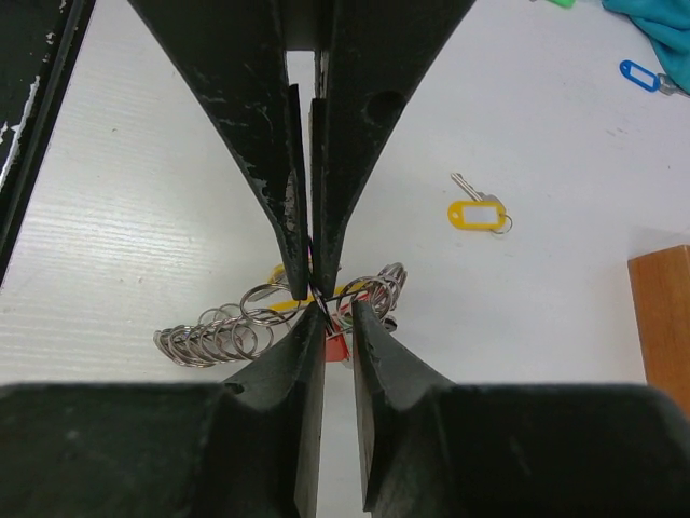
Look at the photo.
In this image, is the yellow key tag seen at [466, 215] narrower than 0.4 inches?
No
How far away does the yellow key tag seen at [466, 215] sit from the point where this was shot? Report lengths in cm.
About 32.2 centimetres.
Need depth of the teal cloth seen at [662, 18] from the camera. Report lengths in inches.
It's 17.4 inches away.
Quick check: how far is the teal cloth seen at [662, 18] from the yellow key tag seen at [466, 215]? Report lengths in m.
Looks like 0.348 metres.
